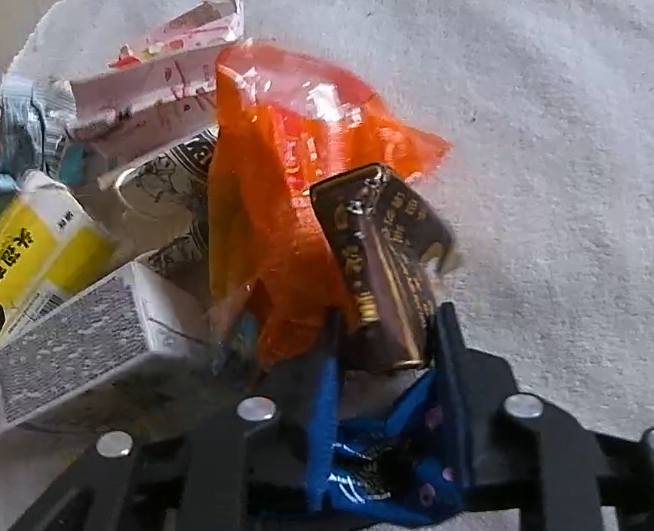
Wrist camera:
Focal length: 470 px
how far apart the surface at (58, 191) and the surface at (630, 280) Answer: 0.248 m
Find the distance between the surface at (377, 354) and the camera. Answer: 0.113 m
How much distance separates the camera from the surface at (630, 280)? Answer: 0.163 m
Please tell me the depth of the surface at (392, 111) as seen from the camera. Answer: 0.217 m
